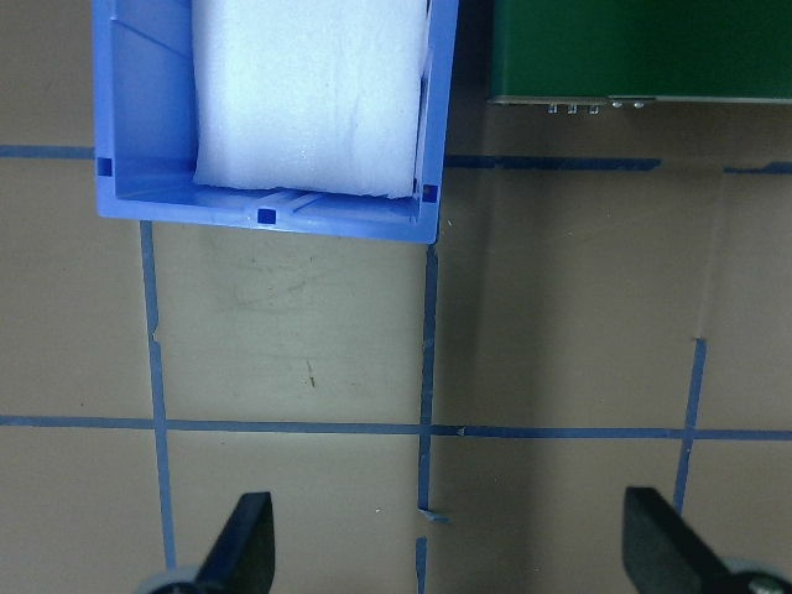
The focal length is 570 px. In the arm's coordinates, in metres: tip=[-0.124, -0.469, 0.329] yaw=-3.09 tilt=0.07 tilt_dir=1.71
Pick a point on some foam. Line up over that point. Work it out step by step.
Foam: pixel (309, 83)
Spot straight below the gripper: (413, 292)
Error right in the picture ~ -0.076 m
Error up in the picture ~ 0.165 m
Picture right, in the arm's axes = (cos(yaw), sin(yaw)) = (cos(-3.09), sin(-3.09)) = (-0.999, -0.052)
Picture up, in the arm's axes = (-sin(yaw), cos(yaw)) = (0.052, -0.999)
Move = error right * picture right + error up * picture up = -0.076 * (-0.999, -0.052) + 0.165 * (0.052, -0.999) = (0.085, -0.161) m
Goal = tip + move = (-0.124, -0.469) + (0.085, -0.161) = (-0.039, -0.630) m
Distance to move = sqrt(0.085**2 + (-0.161)**2) = 0.182 m
Lined up before the move (within 0.02 m)? 0.182 >= 0.02, so no
